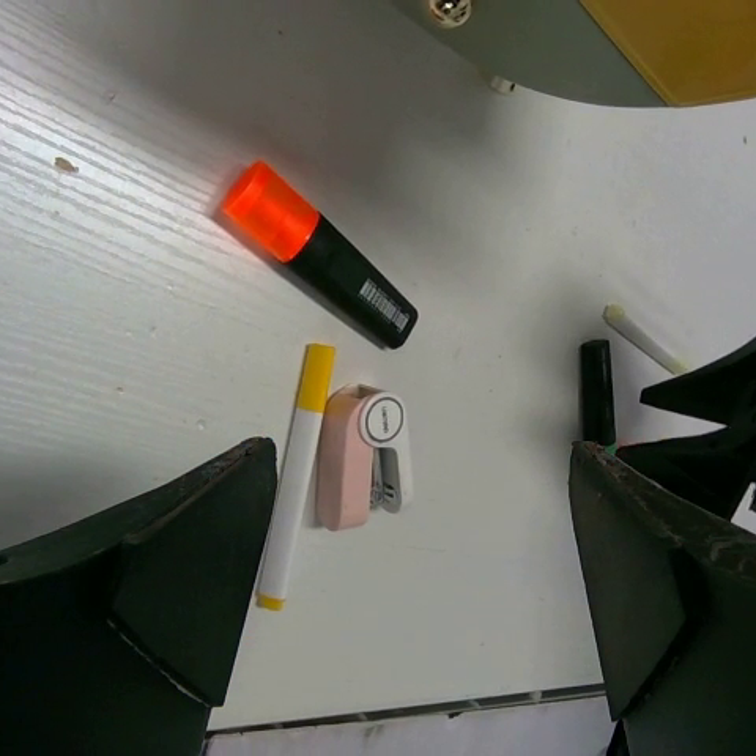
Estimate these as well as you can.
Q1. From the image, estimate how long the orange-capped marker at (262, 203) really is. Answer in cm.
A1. About 10.4 centimeters

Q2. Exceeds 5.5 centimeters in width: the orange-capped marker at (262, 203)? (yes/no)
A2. No

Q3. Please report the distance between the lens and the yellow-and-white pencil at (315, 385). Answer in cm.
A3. About 27.9 centimeters

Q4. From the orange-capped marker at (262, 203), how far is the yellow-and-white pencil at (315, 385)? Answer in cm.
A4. About 8.1 centimeters

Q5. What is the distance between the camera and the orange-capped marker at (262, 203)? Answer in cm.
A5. About 24.1 centimeters

